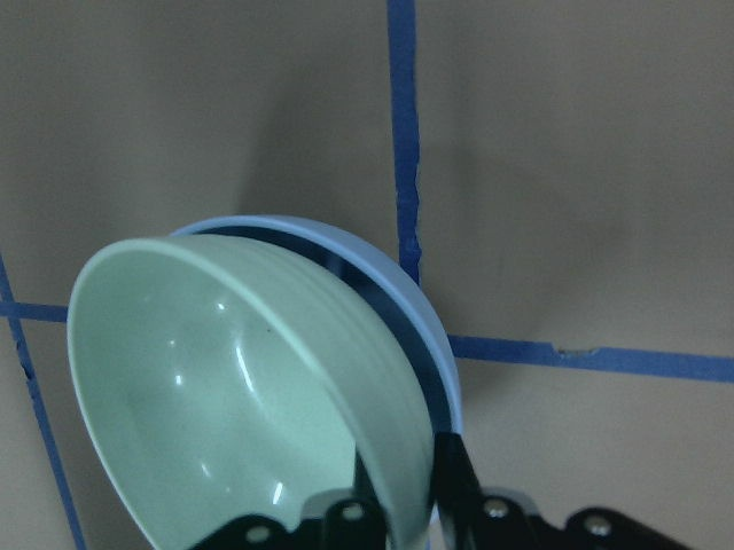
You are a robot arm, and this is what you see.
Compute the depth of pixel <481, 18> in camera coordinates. 178 mm
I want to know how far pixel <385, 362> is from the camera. 139 mm
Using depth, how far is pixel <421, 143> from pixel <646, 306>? 99 mm
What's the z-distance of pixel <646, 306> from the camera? 188 mm
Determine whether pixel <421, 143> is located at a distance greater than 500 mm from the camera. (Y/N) N
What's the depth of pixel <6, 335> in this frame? 316 mm
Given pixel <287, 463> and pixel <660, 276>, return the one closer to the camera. pixel <660, 276>
